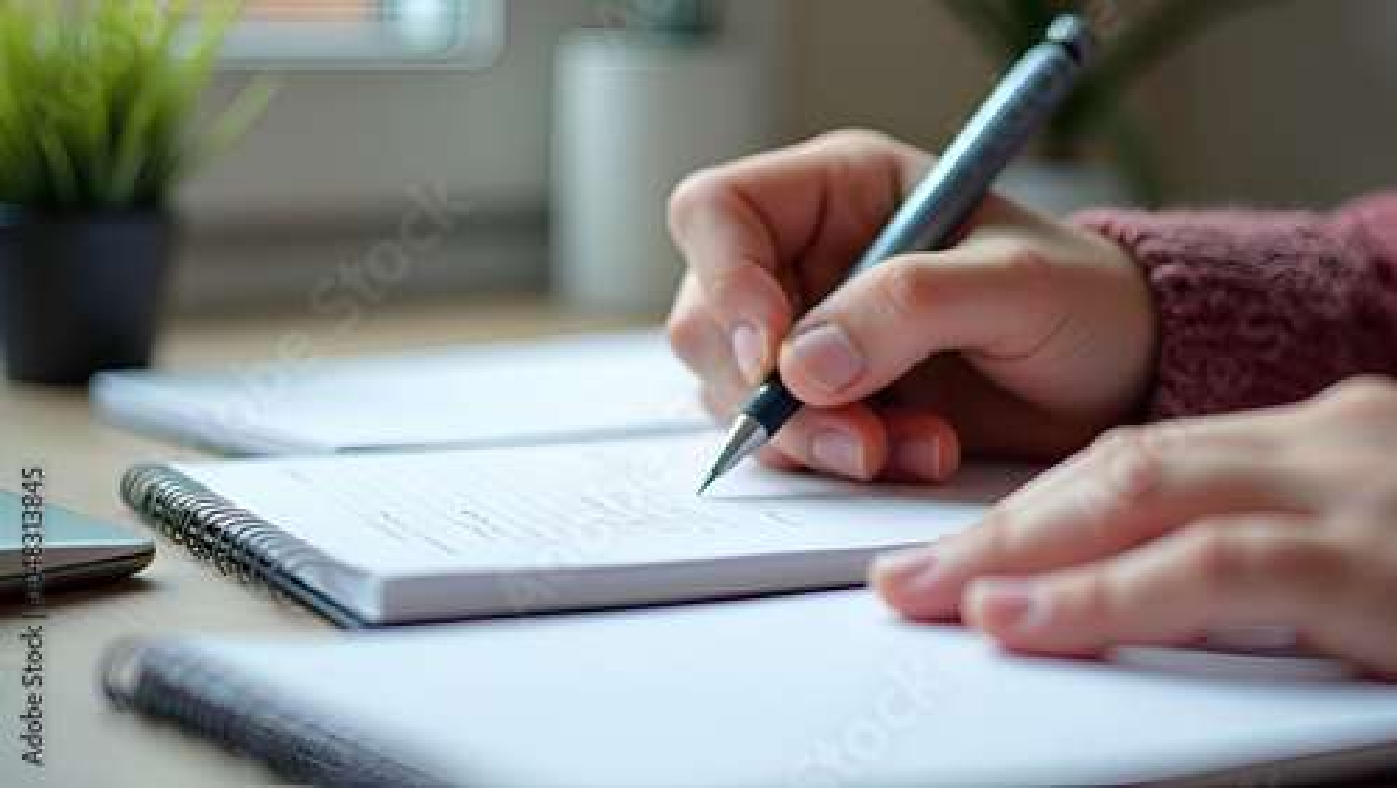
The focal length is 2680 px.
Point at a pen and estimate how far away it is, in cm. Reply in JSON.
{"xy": [945, 194], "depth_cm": 65.9}
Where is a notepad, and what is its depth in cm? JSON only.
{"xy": [543, 523], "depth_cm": 56.7}
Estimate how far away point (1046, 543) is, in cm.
51.1
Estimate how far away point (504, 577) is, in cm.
52.2
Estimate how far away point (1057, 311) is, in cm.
64.1
